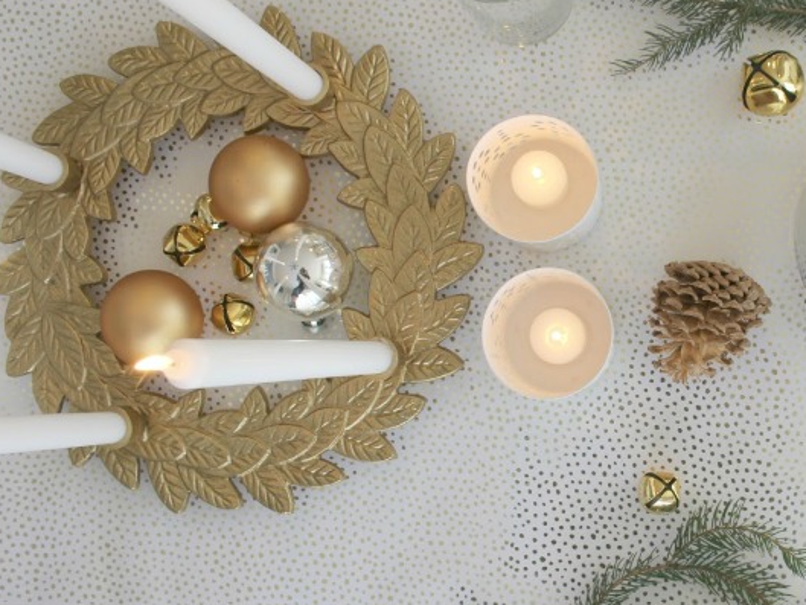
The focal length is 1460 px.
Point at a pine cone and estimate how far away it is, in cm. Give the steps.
Location: (703, 317)
Edge pixels: (662, 369), (739, 270)
Size in pixels = √((739 - 662)² + (369 - 270)²) = 125 px
True size ≈ 7.4 cm
Distance from the camera = focal length × true size / size in pixels = 1460 × 7.4 / 125 = 86.4 cm
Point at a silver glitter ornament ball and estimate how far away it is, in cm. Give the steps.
Location: (303, 270)
Edge pixels: (271, 232), (335, 310)
Size in pixels = √((335 - 271)² + (310 - 232)²) = 101 px
True size ≈ 6.2 cm
Distance from the camera = focal length × true size / size in pixels = 1460 × 6.2 / 101 = 89.6 cm
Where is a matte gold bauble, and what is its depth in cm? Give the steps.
Location: (148, 314)
Edge pixels: (101, 332), (197, 297)
Size in pixels = √((197 - 101)² + (332 - 297)²) = 102 px
True size ≈ 6.3 cm
Distance from the camera = focal length × true size / size in pixels = 1460 × 6.3 / 102 = 90.2 cm
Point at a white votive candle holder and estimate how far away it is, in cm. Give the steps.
Location: (535, 182)
Edge pixels: (485, 133), (585, 233)
Size in pixels = √((585 - 485)² + (233 - 133)²) = 141 px
True size ≈ 8.6 cm
Distance from the camera = focal length × true size / size in pixels = 1460 × 8.6 / 141 = 89.0 cm
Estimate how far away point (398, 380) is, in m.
0.900
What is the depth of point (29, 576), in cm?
95.0
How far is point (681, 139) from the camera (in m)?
0.915
